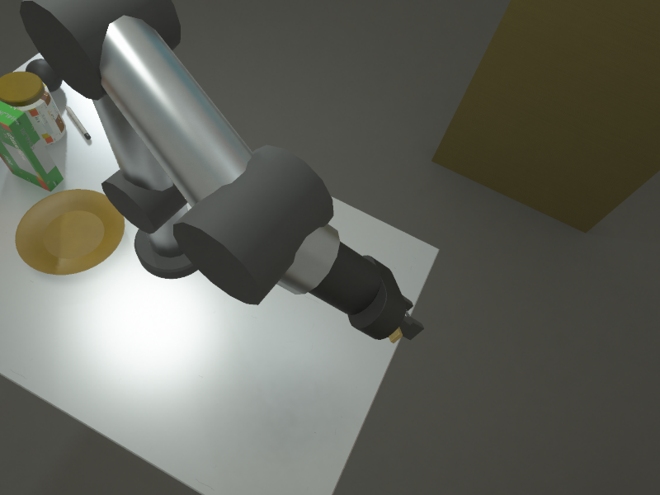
Input: How far from the point at <599, 328> is the box at pixel <25, 149>?
Output: approximately 2009 mm
Input: depth from camera for the pen at pixel <77, 122>
Output: approximately 978 mm
Input: In this picture, how far from the camera is the box at pixel <25, 149>?
Output: approximately 799 mm
